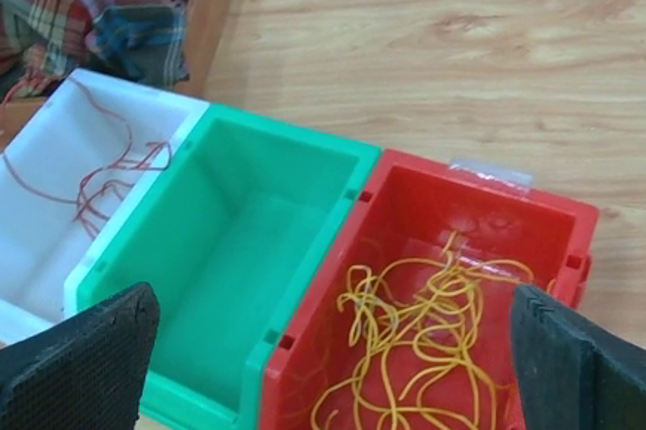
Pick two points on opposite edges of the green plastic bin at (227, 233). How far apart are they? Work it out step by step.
True size ≈ 18.3 cm
Opposite edges: (146, 414), (267, 117)
Size in the image = √((267 − 146)² + (414 − 117)²) = 321 px
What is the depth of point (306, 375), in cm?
32.2
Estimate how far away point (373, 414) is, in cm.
35.0
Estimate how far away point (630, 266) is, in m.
0.380
